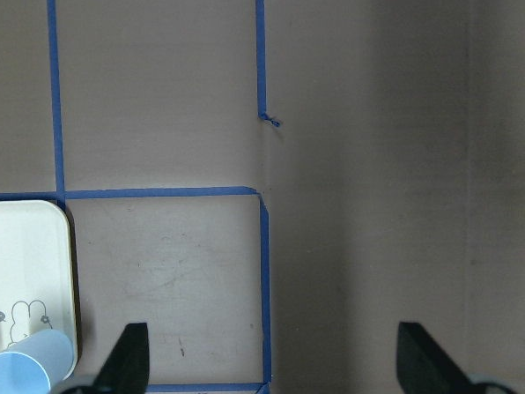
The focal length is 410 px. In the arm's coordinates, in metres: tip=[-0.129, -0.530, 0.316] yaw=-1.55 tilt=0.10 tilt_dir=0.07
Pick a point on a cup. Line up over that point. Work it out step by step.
Cup: at (28, 375)
Where the gripper would land: (260, 228)
Gap right in the picture ≈ -0.273 m
Gap up in the picture ≈ -0.163 m
Picture right, in the arm's axes = (cos(yaw), sin(yaw)) = (cos(-1.55), sin(-1.55)) = (0.021, -1.000)
Picture up, in the arm's axes = (-sin(yaw), cos(yaw)) = (1.000, 0.021)
Move = gap right × picture right + gap up × picture up = -0.273 × (0.021, -1.000) + (-0.163) × (1.000, 0.021) = (-0.169, 0.270) m
Target = tip + move = (-0.129, -0.530) + (-0.169, 0.270) = (-0.298, -0.260) m
Length of the move = √((-0.169)² + 0.270²) = 0.319 m
Lined up before the move (within 0.02 m)? 0.319 ≥ 0.02, so no
